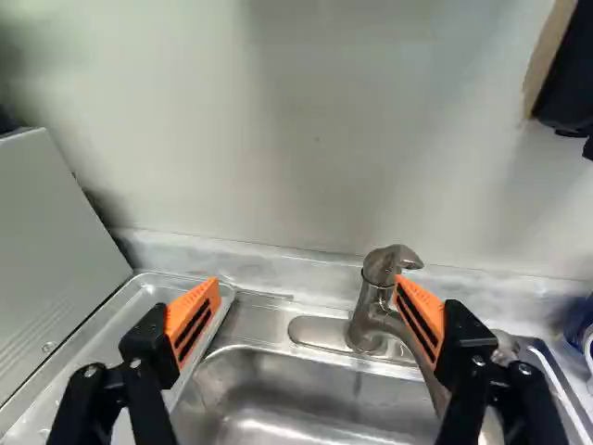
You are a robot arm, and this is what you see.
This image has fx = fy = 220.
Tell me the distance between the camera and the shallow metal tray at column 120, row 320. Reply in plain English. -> From where the picture was taken, the shallow metal tray at column 120, row 320 is about 40.0 centimeters away.
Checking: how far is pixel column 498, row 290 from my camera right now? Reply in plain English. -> The range from the camera to pixel column 498, row 290 is 35.9 centimeters.
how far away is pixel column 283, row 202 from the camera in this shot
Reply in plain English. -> Looking through the camera, pixel column 283, row 202 is about 36.9 centimeters away.
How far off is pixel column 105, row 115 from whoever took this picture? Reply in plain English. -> From where the picture was taken, pixel column 105, row 115 is about 33.4 centimeters away.
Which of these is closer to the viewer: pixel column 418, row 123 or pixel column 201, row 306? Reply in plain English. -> Between pixel column 418, row 123 and pixel column 201, row 306, the lens is nearest to pixel column 201, row 306.
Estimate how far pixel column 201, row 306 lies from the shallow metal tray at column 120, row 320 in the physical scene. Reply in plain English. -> The Euclidean distance from the shallow metal tray at column 120, row 320 to pixel column 201, row 306 measures 38.8 centimeters.
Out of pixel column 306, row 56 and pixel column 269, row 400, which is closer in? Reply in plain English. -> The nearer to the camera, of pixel column 306, row 56 and pixel column 269, row 400, is pixel column 306, row 56.
